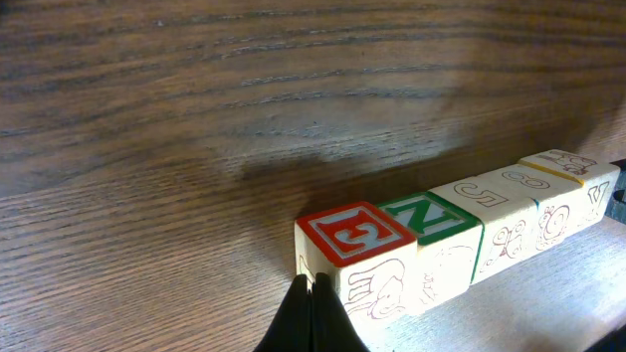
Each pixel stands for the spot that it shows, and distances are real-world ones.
1. How long would a straight line from the spot at [431, 75] to the spot at [567, 156] be? Answer in a sentence.
The distance of the spot at [431, 75] from the spot at [567, 156] is about 10 cm.
2. How far from the camera would you say the spot at [47, 129] is? Answer in a sentence.
The estimated depth of the spot at [47, 129] from the camera is 7 cm.
3. What's the 3D distance the spot at [518, 170] to the spot at [64, 284]? Answer in a sentence.
The direct distance between the spot at [518, 170] and the spot at [64, 284] works out to 18 cm.
4. how far between the spot at [47, 129] and the spot at [574, 189]
Answer in a sentence.
Measured point to point, the spot at [47, 129] and the spot at [574, 189] are 18 cm apart.
